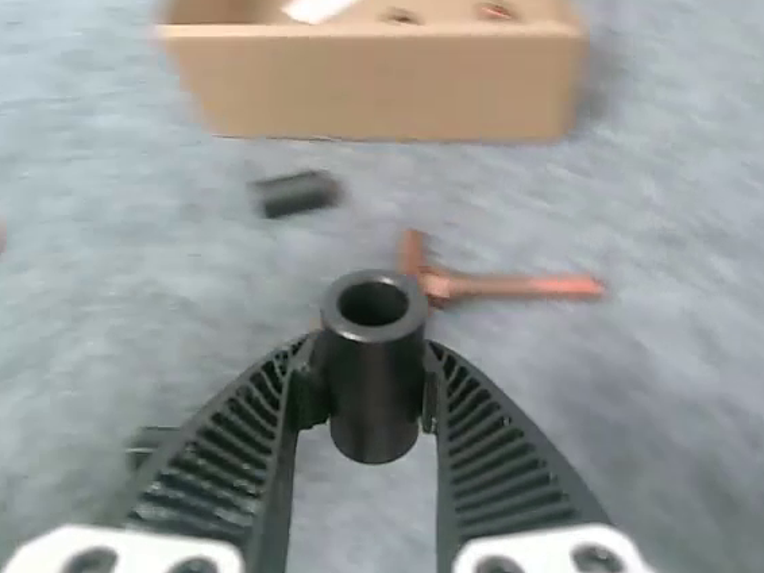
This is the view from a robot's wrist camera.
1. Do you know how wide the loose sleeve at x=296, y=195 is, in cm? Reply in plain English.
In reality, the loose sleeve at x=296, y=195 is 1.9cm wide.
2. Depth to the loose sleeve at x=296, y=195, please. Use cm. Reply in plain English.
From the lens, the loose sleeve at x=296, y=195 is about 28.6cm away.
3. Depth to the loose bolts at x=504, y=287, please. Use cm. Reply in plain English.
From the lens, the loose bolts at x=504, y=287 is about 25.7cm away.
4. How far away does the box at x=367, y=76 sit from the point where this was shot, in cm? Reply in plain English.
The camera is separated from the box at x=367, y=76 by 27.9cm.
